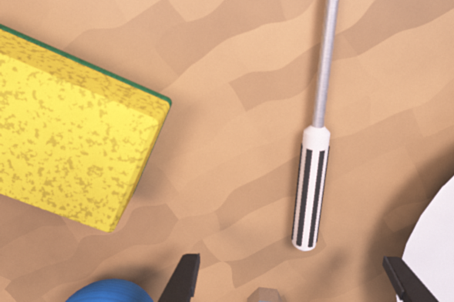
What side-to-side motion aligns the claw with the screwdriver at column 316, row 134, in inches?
0.5 inches right to line up with the screwdriver at column 316, row 134.
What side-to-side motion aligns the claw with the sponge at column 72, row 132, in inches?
3.5 inches left to line up with the sponge at column 72, row 132.
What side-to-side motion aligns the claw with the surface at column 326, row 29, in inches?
0.5 inches right to line up with the surface at column 326, row 29.
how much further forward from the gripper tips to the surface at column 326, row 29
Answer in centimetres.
It's 2.1 centimetres.
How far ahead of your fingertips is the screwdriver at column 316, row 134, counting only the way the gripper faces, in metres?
0.019 metres along the approach axis.
